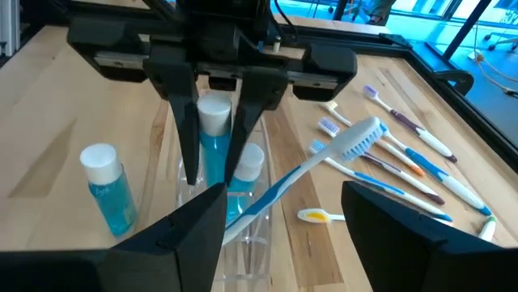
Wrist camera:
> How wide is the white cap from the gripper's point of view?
0.8in.
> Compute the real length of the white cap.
1.1in.
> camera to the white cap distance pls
6.4in.
